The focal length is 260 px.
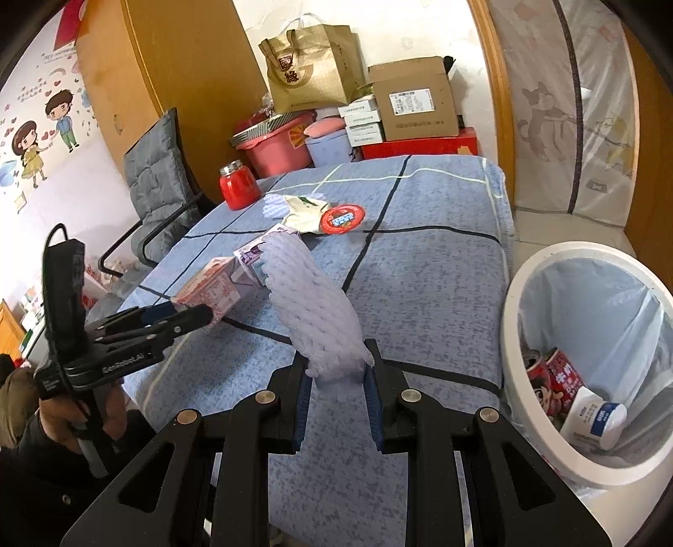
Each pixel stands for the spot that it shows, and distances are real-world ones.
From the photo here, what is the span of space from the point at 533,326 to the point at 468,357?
0.137 m

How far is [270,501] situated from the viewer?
0.385ft

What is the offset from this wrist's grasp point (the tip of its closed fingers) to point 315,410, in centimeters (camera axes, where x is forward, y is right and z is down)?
(3.1, -1.4, 5.0)

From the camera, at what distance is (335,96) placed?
685mm

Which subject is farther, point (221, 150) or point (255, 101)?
point (255, 101)

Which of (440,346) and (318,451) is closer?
(318,451)

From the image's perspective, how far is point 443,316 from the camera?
185 mm

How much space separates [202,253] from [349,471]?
1.381ft

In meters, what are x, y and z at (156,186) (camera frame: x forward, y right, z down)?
(0.625, -0.555, -0.302)

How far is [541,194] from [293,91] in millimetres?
1218

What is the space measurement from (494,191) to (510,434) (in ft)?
1.258

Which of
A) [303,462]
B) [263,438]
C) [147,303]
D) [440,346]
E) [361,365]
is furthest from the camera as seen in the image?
[147,303]

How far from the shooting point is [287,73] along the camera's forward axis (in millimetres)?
625

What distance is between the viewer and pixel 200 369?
218 mm

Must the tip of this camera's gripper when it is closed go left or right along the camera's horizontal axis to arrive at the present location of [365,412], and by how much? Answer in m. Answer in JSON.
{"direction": "right", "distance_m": 0.019}

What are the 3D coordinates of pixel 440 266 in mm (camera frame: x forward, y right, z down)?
(223, 97, -15)

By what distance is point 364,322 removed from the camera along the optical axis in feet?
0.683

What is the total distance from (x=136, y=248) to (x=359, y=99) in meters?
0.925

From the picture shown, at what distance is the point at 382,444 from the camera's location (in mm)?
66

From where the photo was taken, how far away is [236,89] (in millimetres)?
809

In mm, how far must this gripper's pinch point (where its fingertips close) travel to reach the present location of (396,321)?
83

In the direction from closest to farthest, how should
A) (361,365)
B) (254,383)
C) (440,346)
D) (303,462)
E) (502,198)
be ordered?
(361,365)
(303,462)
(440,346)
(254,383)
(502,198)

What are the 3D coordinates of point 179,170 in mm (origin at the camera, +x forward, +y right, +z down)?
(580, -432, -316)

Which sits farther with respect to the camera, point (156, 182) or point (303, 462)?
point (156, 182)

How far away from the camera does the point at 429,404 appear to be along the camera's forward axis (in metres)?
0.074

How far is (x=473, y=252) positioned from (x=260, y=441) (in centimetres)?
23.8

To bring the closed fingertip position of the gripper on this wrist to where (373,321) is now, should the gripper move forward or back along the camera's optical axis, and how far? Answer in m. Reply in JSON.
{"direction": "forward", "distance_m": 0.075}
